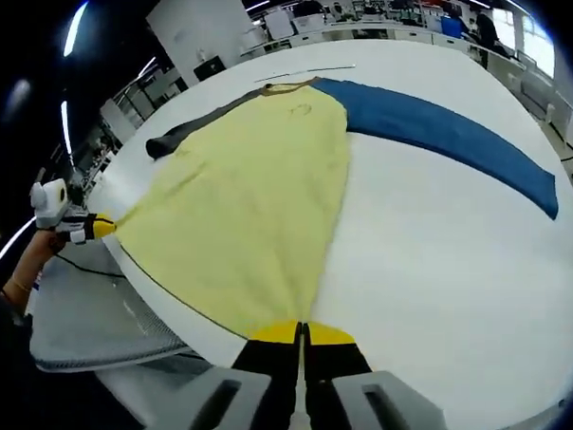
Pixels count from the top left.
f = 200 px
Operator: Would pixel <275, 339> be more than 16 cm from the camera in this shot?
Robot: No.
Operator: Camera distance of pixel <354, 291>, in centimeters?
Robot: 11.9
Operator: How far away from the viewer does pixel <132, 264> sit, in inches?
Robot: 9.4
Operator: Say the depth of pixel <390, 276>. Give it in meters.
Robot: 0.115
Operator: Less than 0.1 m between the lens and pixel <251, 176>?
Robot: No.
